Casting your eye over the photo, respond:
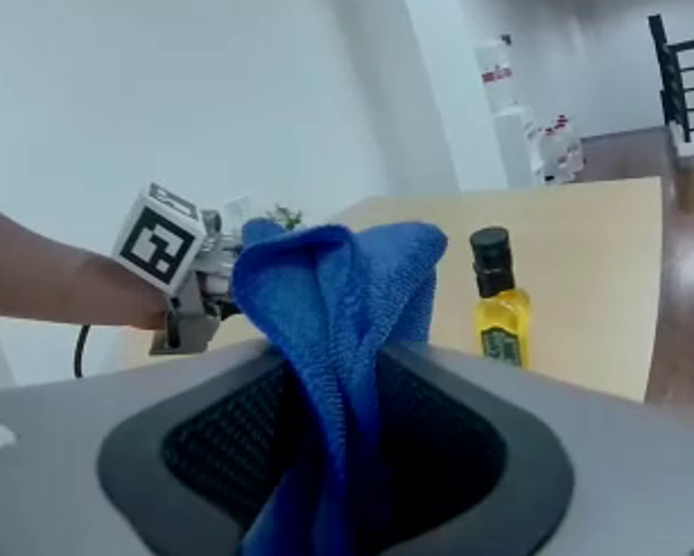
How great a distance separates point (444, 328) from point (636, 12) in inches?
245.39

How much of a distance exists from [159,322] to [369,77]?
53.21 inches

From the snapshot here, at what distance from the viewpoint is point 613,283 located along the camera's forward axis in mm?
446

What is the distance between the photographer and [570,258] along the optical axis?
0.544m

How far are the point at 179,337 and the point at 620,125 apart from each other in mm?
6395

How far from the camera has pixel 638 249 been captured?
0.474m

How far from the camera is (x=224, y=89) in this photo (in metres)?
0.916

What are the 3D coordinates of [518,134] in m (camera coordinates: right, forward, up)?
(1.029, 1.753, 0.793)

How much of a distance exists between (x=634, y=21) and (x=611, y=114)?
1.522m

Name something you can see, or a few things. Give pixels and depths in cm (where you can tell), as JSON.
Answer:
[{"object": "blue cloth", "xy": [326, 324]}, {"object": "black cap", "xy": [493, 258], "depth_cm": 27.5}]

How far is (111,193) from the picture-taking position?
0.782m

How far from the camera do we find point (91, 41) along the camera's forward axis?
64.1 cm

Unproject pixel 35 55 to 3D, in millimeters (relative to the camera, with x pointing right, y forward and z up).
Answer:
(-827, 562, 504)

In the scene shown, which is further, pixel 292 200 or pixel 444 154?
pixel 444 154

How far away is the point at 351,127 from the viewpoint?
49.69 inches

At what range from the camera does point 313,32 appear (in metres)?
1.069

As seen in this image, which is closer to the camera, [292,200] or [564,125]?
[292,200]

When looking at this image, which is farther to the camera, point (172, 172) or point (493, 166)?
point (493, 166)
